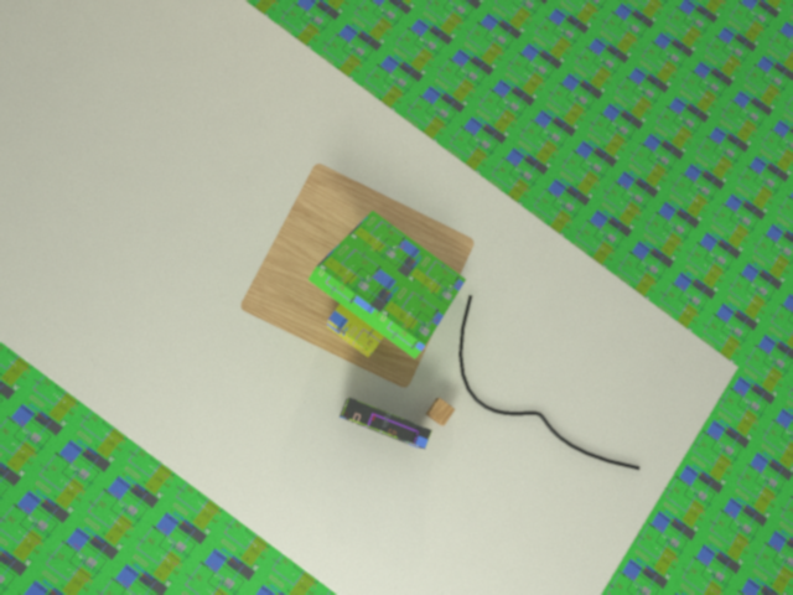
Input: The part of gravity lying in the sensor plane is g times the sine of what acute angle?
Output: 12 degrees.
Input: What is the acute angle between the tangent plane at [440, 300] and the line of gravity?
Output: 49 degrees.
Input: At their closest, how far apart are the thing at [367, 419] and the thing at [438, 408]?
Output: 0.019 m.
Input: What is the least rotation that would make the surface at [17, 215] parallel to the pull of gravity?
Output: 90 degrees.
